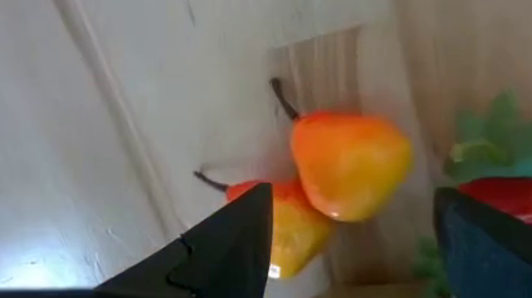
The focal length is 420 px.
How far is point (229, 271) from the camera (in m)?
0.071
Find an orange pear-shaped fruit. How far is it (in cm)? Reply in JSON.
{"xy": [352, 147], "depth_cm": 11.1}
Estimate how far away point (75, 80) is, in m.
0.144
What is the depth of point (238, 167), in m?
0.145
